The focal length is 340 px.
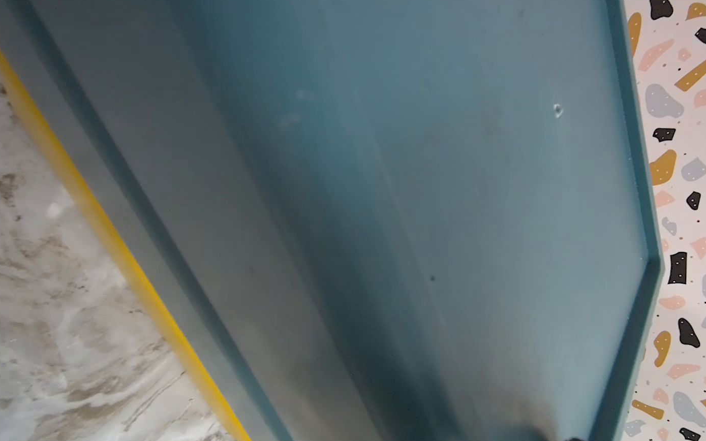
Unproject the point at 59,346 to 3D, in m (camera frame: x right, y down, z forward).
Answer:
(-0.156, 0.065, 0.197)

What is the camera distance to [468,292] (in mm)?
68

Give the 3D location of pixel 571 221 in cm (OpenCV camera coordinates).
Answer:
(7.3, 0.0, 10.6)

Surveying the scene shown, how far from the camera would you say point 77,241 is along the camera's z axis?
0.21m

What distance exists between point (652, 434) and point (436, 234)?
2.646 feet

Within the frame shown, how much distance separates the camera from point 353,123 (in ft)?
0.17

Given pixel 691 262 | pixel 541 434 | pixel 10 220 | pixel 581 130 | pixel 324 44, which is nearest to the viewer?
pixel 324 44

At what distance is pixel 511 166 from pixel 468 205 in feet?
0.08

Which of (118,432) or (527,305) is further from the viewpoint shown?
(118,432)

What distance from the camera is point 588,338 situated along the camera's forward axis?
0.343 feet

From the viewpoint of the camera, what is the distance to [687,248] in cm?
49.0

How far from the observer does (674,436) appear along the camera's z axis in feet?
1.66

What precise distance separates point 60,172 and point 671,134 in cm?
73.2

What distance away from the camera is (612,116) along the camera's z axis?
0.14 metres

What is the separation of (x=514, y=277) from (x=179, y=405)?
0.751 feet

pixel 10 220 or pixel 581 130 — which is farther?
pixel 10 220

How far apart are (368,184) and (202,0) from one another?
0.094 feet

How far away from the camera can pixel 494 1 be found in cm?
8.8

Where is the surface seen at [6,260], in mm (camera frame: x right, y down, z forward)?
(-172, 20, 193)

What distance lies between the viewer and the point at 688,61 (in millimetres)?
483

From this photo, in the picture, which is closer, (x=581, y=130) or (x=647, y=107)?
(x=581, y=130)

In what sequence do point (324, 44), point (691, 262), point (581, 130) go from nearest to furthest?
point (324, 44), point (581, 130), point (691, 262)

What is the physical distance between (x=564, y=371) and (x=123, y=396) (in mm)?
236
